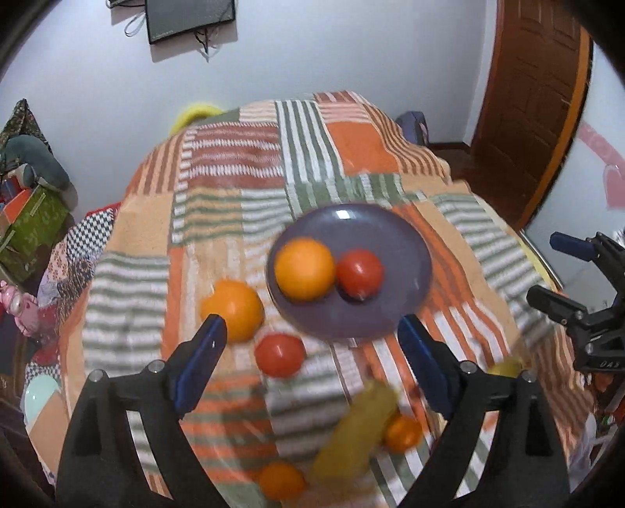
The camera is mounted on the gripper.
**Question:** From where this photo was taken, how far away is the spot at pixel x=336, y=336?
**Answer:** The spot at pixel x=336, y=336 sits 8.7 inches from the camera.

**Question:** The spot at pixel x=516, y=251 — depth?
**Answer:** Looking through the camera, the spot at pixel x=516, y=251 is about 11.1 inches away.

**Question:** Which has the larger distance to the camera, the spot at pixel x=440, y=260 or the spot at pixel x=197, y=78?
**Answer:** Looking at the spot at pixel x=440, y=260 and the spot at pixel x=197, y=78, the one further back is the spot at pixel x=197, y=78.

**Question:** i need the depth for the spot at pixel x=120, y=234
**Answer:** From the viewpoint of this photo, the spot at pixel x=120, y=234 is 10.9 inches away.

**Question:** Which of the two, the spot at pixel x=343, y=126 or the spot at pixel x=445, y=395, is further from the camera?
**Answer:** Out of the spot at pixel x=343, y=126 and the spot at pixel x=445, y=395, the one further from the camera is the spot at pixel x=343, y=126.

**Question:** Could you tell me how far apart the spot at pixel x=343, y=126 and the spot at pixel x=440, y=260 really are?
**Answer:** Taking depth into account, the spot at pixel x=343, y=126 and the spot at pixel x=440, y=260 are 14.5 inches apart.

